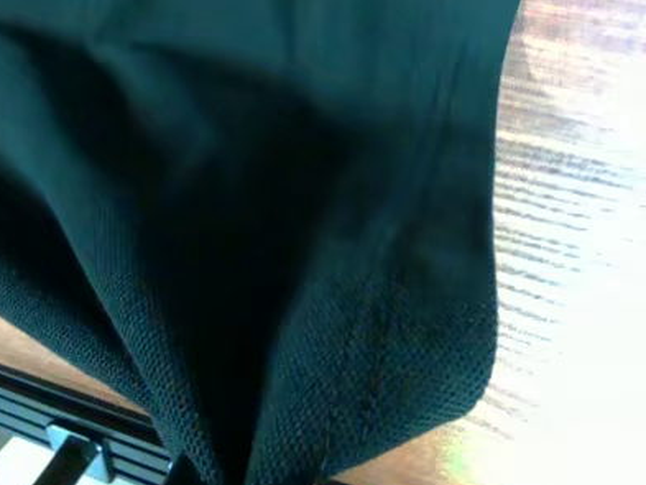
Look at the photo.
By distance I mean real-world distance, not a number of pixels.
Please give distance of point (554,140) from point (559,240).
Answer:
3.9 cm
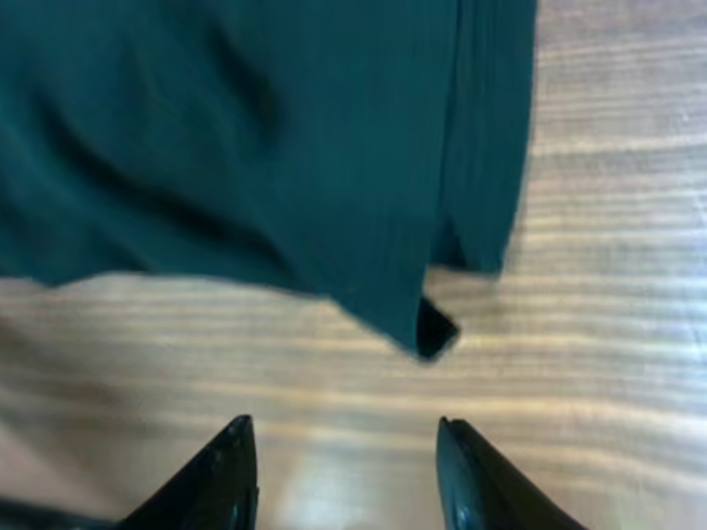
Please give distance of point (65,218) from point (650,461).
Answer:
28.9 cm
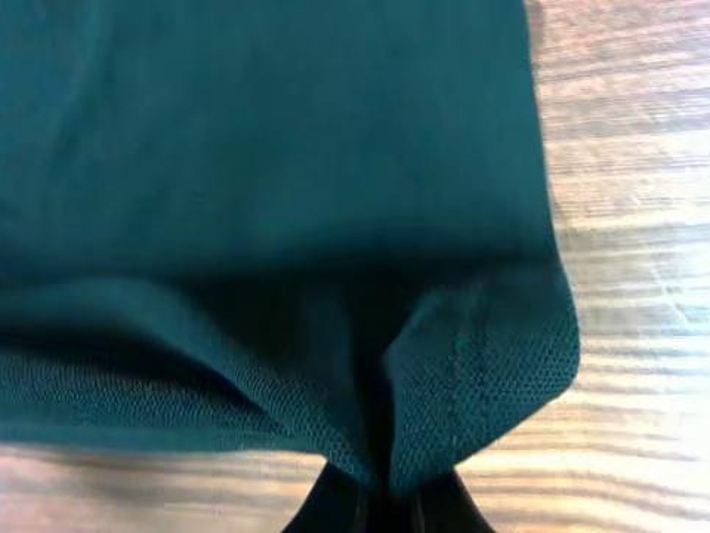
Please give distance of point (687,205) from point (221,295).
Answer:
19.7 cm
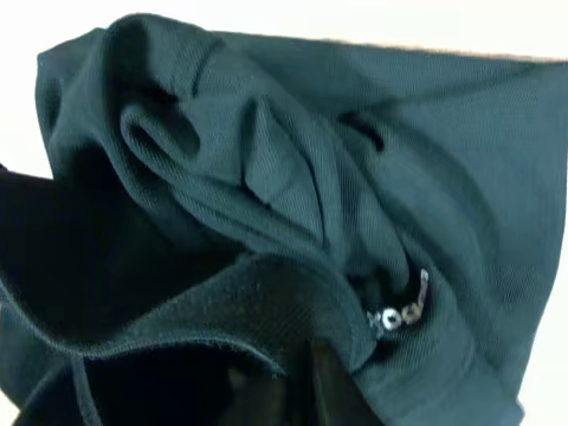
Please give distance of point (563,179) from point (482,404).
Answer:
10.6 cm
